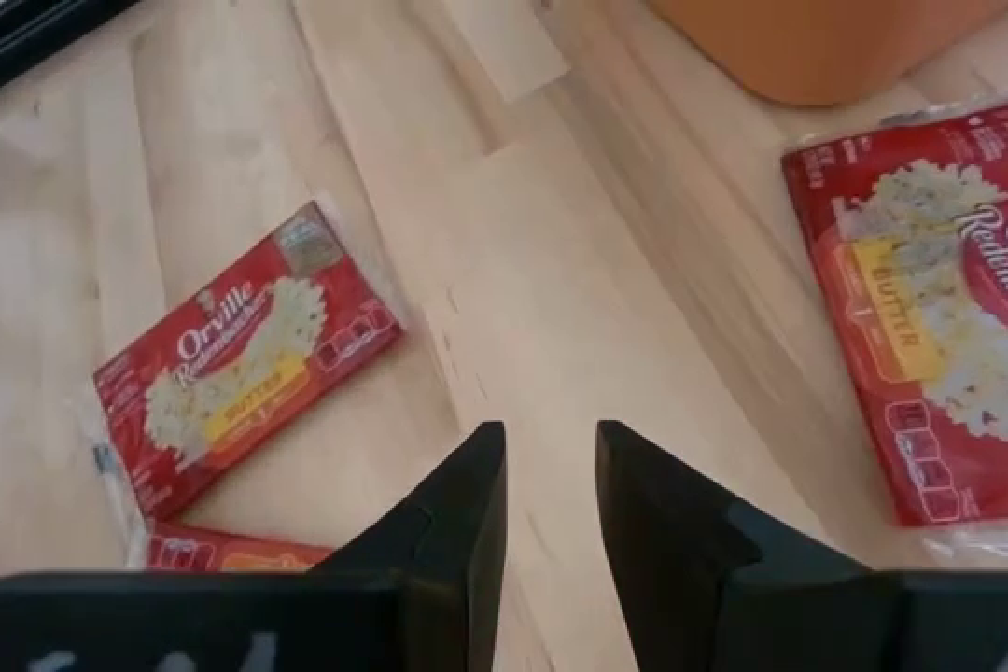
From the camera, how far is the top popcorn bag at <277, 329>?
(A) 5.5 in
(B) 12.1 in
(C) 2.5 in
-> B
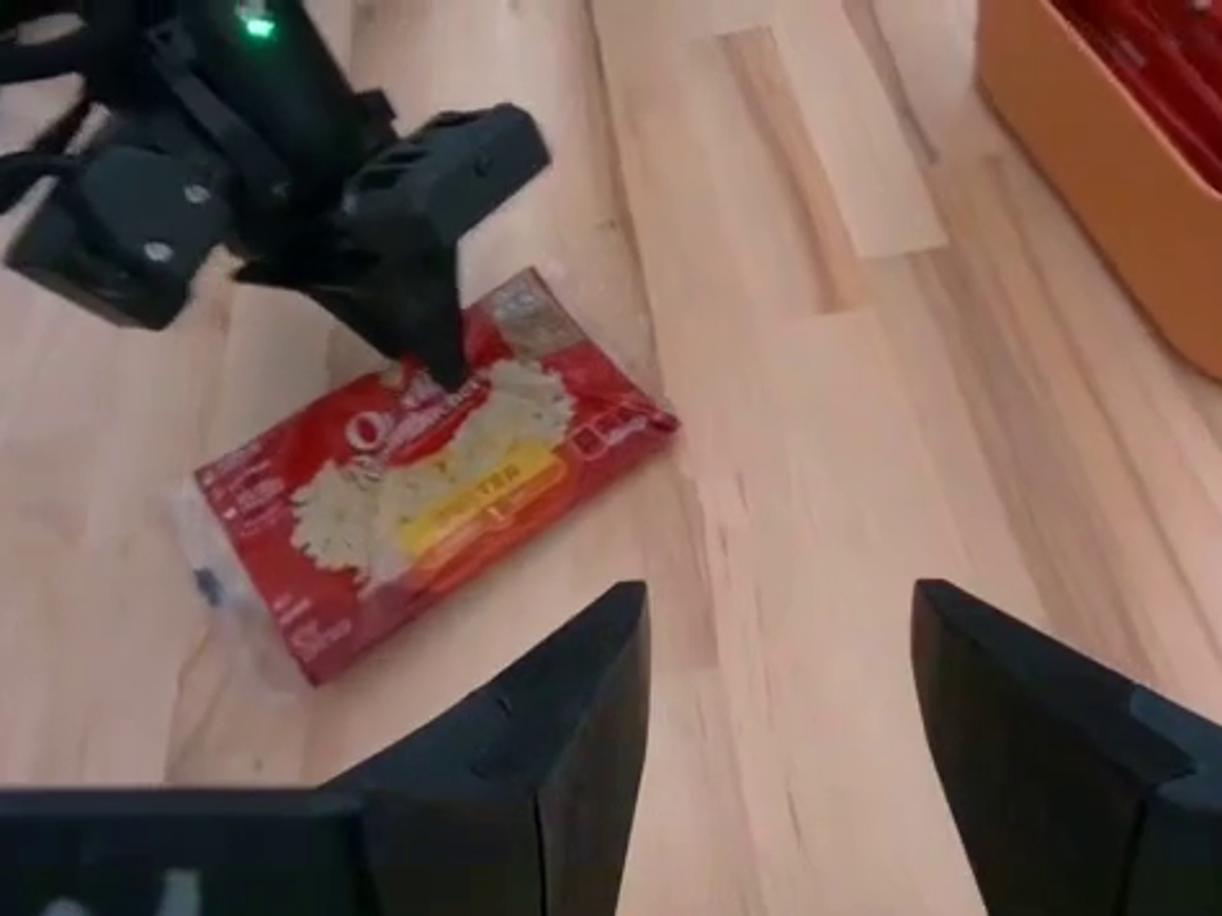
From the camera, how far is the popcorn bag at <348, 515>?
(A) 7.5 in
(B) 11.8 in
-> B
